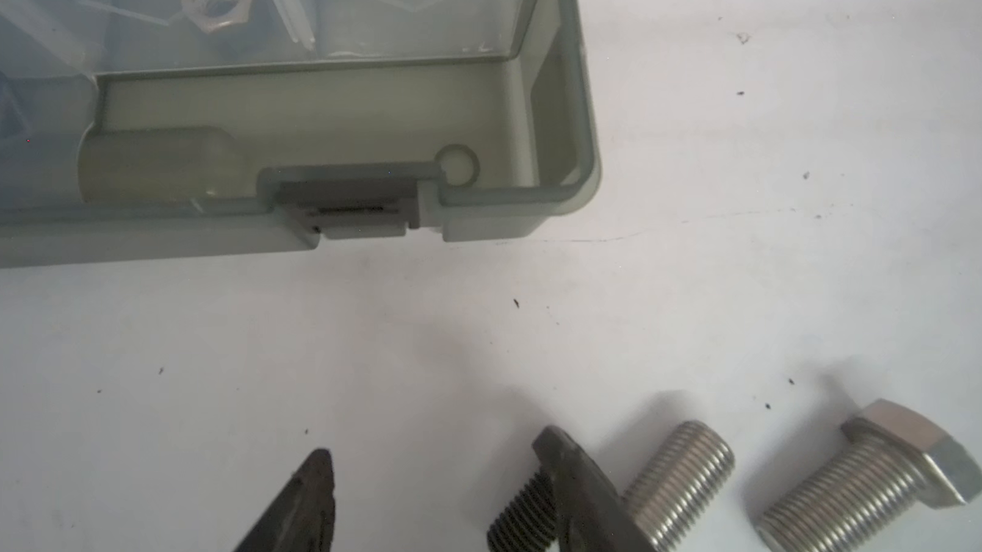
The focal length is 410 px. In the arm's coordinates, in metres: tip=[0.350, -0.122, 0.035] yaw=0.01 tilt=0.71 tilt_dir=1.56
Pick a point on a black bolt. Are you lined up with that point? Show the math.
Black bolt: at (523, 532)
Going straight down, the gripper lands at: (440, 450)
Gap right in the picture ≈ 0.021 m
Gap up in the picture ≈ -0.016 m
Picture right, in the arm's axes = (cos(yaw), sin(yaw)) = (cos(0.01), sin(0.01)) = (1.000, 0.010)
Picture up, in the arm's axes = (-sin(yaw), cos(yaw)) = (-0.010, 1.000)
Move = gap right × picture right + gap up × picture up = 0.021 × (1.000, 0.010) + (-0.016) × (-0.010, 1.000) = (0.021, -0.016) m
New position = tip + move = (0.350, -0.122) + (0.021, -0.016) = (0.371, -0.138) m
Distance to move = √(0.021² + (-0.016)²) = 0.026 m
Lined up (within 0.02 m)? 0.026 ≥ 0.02, so no
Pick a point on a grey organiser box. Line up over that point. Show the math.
Grey organiser box: at (165, 72)
Going straight down, the gripper lands at: (440, 450)
Gap right in the picture ≈ -0.094 m
Gap up in the picture ≈ 0.114 m
Picture right, in the arm's axes = (cos(yaw), sin(yaw)) = (cos(0.01), sin(0.01)) = (1.000, 0.010)
Picture up, in the arm's axes = (-sin(yaw), cos(yaw)) = (-0.010, 1.000)
Move = gap right × picture right + gap up × picture up = -0.094 × (1.000, 0.010) + 0.114 × (-0.010, 1.000) = (-0.095, 0.113) m
New position = tip + move = (0.350, -0.122) + (-0.095, 0.113) = (0.255, -0.009) m
Distance to move = √((-0.095)² + 0.113²) = 0.148 m
Lined up before moving (within 0.02 m)? 0.148 ≥ 0.02, so no
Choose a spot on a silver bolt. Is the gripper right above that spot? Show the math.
Silver bolt: at (901, 463)
Going straight down, the gripper lands at: (440, 450)
Gap right in the picture ≈ 0.119 m
Gap up in the picture ≈ -0.001 m
Picture right, in the arm's axes = (cos(yaw), sin(yaw)) = (cos(0.01), sin(0.01)) = (1.000, 0.010)
Picture up, in the arm's axes = (-sin(yaw), cos(yaw)) = (-0.010, 1.000)
Move = gap right × picture right + gap up × picture up = 0.119 × (1.000, 0.010) + (-0.001) × (-0.010, 1.000) = (0.119, 0.000) m
New position = tip + move = (0.350, -0.122) + (0.119, 0.000) = (0.469, -0.122) m
Distance to move = √(0.119² + 0.000²) = 0.119 m
Lined up (within 0.02 m)? 0.119 ≥ 0.02, so no
